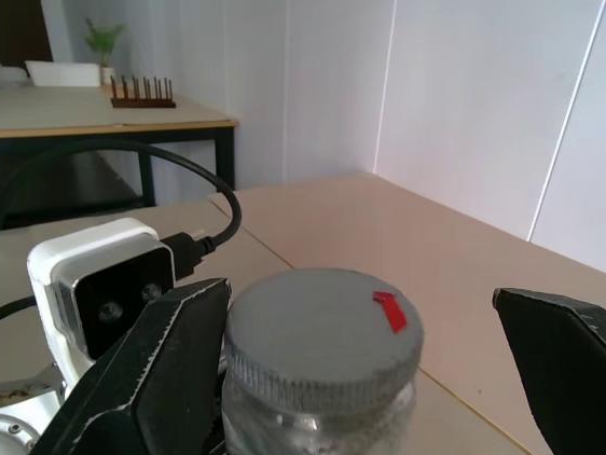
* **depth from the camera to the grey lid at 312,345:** 3 inches
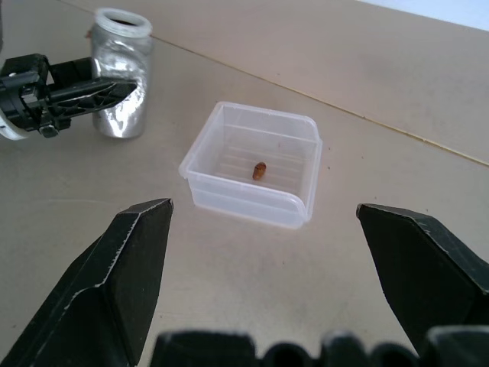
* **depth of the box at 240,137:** 13 inches
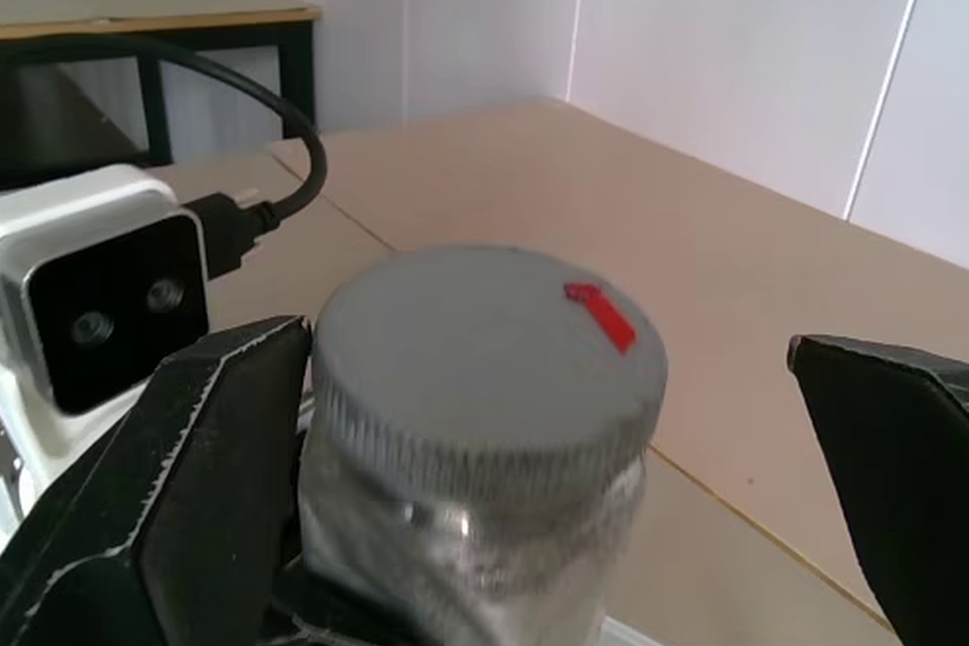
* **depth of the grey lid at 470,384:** 4 inches
